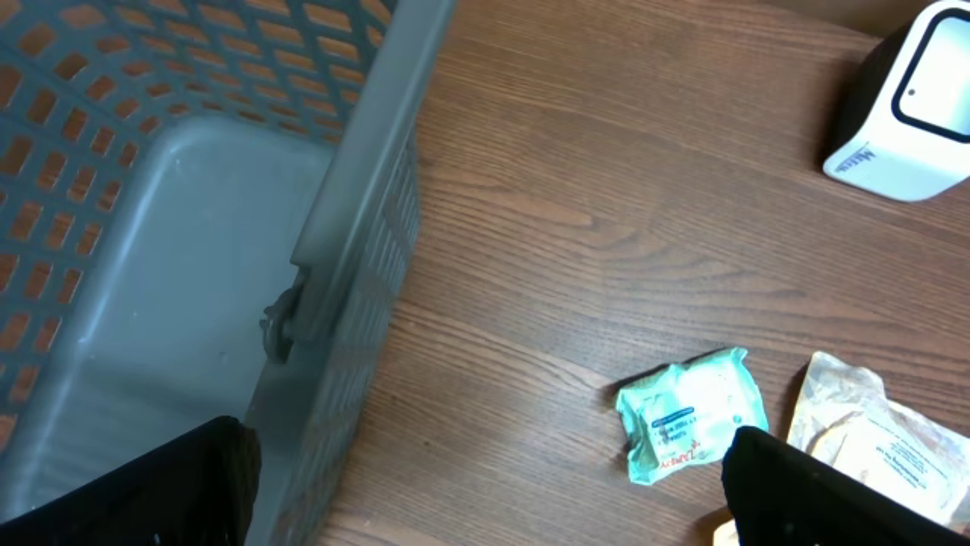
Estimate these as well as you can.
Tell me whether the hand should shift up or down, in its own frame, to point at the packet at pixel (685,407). down
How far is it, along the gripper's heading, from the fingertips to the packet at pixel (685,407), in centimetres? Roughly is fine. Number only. 22
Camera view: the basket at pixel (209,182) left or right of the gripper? left
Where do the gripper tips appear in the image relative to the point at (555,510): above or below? above
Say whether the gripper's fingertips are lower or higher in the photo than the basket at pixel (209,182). lower
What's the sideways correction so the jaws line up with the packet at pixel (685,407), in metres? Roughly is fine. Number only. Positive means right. +0.15
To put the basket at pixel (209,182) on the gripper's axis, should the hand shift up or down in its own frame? down
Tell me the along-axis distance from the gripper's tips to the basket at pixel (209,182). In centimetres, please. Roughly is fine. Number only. 32
